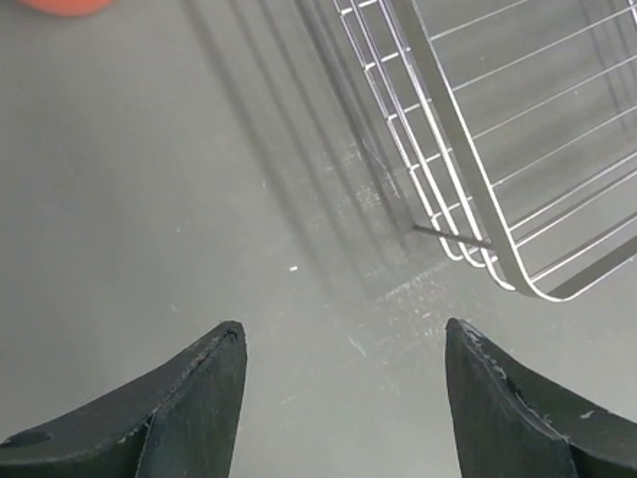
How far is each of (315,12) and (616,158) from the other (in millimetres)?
233

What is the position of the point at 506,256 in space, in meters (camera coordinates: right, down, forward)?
(0.080, 0.007, 0.237)

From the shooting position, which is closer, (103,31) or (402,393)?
(103,31)

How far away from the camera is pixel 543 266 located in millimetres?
371

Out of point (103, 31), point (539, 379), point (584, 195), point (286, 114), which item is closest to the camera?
point (539, 379)

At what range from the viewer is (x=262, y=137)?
310mm

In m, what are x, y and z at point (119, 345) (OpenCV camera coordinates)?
(-0.101, 0.054, 0.287)

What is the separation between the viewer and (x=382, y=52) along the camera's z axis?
0.333 meters

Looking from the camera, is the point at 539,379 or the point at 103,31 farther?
the point at 103,31

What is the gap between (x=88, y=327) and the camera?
28.2cm

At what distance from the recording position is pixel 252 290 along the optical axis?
12.15 inches

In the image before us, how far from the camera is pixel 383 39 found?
33.3cm

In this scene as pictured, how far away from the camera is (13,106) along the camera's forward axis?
0.272 metres

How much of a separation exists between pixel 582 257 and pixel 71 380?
1.069 feet

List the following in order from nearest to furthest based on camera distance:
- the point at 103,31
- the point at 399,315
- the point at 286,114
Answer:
1. the point at 103,31
2. the point at 286,114
3. the point at 399,315

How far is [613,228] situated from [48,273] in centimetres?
35.4

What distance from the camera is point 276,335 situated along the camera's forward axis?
1.026 feet

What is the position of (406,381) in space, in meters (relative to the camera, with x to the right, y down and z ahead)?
(0.054, 0.087, 0.339)

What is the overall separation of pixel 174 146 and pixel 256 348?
0.116m

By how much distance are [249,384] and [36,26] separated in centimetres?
20.7

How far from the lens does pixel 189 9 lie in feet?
0.977

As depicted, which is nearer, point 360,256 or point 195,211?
point 195,211

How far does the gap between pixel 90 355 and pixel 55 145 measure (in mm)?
105
